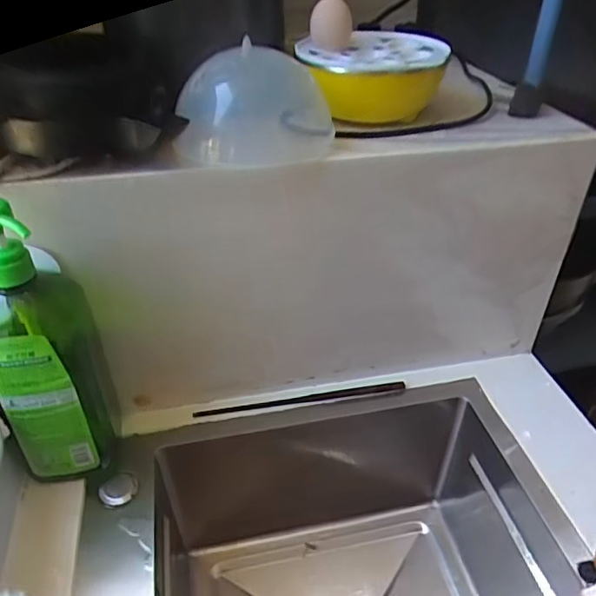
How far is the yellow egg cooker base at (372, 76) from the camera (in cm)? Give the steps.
Edges: (294, 53), (451, 53)
Real size ≈ 16.7 cm
Size in the image = 451 − 294 = 157 px
Focal length ≈ 540 px
Distance = focal length × real size ÷ size in the image = 540 × 16.7 ÷ 157 = 57.4 cm
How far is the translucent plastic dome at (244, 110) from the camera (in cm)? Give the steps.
Edges: (175, 110), (329, 111)
Real size ≈ 13.7 cm
Size in the image = √((329 − 175)² + (111 − 110)²) = 154 px
Distance = focal length × real size ÷ size in the image = 540 × 13.7 ÷ 154 = 48.0 cm
